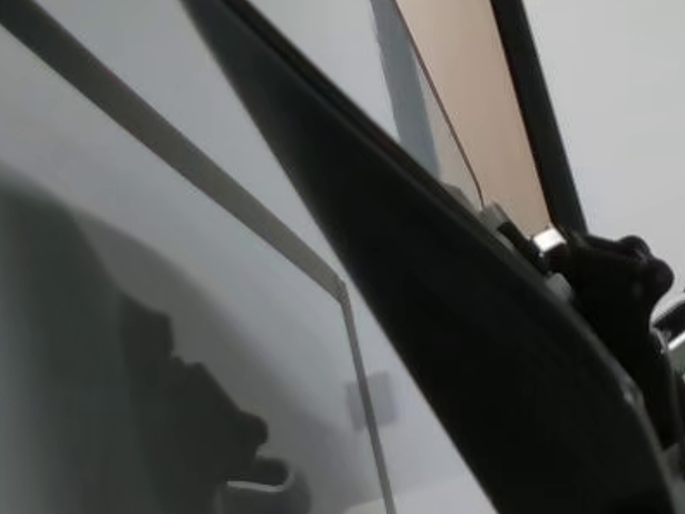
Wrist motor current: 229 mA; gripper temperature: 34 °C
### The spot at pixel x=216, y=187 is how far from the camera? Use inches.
12.8

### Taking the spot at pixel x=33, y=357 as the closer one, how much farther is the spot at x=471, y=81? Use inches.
64.7

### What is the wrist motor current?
229 mA

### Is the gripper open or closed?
Can't tell from this view

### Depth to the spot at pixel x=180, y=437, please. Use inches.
9.7

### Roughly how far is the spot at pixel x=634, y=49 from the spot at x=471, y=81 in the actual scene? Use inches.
11.4

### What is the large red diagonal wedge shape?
The large diagonal wedge shape is black, not red, and it's unclear what it is.

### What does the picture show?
A blurry, tilted close-up of a large black wedge-shaped part beside a glossy grey surface with dark reflections, with a tan panel and dark mechanical parts on the right.

